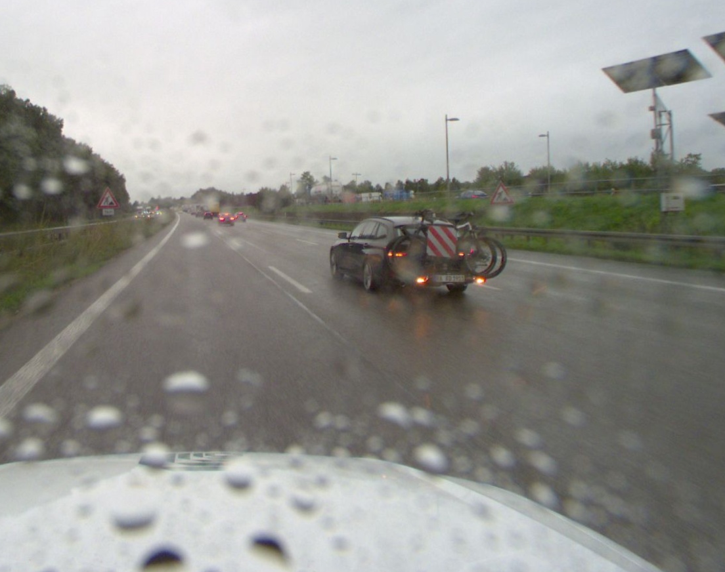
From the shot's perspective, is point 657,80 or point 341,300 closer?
point 341,300

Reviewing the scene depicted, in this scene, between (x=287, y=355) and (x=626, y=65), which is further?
(x=626, y=65)

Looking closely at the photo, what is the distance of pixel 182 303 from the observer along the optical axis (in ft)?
34.6

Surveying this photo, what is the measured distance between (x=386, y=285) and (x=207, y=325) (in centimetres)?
351

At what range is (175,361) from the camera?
20.9ft

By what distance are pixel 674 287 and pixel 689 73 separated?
12962 mm

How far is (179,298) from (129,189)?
2135 cm

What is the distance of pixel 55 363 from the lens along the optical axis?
6.06 m

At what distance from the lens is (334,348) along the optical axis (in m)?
7.41

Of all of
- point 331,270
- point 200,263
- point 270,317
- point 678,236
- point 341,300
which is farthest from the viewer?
point 678,236

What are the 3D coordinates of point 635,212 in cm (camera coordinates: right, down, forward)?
(1023, -311, 2953)

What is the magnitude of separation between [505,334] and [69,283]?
9.50 metres

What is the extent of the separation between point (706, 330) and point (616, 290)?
410 centimetres

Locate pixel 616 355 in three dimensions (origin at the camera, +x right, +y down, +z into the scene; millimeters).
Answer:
(2376, 648, 7564)

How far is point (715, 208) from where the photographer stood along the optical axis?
27.2m

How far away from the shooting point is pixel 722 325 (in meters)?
9.82

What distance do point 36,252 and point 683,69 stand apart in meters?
21.5

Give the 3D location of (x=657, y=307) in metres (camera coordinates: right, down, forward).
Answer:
(4.16, 0.24, 11.40)

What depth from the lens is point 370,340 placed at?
795 centimetres

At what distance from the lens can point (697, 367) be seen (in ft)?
23.7

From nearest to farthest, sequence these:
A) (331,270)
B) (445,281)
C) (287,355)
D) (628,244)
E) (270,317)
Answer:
1. (287,355)
2. (270,317)
3. (445,281)
4. (331,270)
5. (628,244)

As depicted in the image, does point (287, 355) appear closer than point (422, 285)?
Yes

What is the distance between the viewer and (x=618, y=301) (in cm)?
1217
